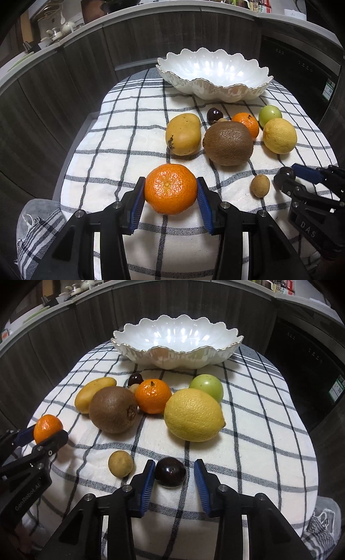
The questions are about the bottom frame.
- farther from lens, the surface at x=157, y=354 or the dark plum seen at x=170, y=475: surface at x=157, y=354
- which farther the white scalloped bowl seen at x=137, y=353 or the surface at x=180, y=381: surface at x=180, y=381
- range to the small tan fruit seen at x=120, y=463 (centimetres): 11.3
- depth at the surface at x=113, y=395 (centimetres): 12.9
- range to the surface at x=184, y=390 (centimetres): 12.9
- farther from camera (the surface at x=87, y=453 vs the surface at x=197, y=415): surface at x=87, y=453
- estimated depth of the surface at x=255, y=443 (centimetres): 15.0
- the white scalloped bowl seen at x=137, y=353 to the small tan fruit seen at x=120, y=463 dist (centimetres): 16.0
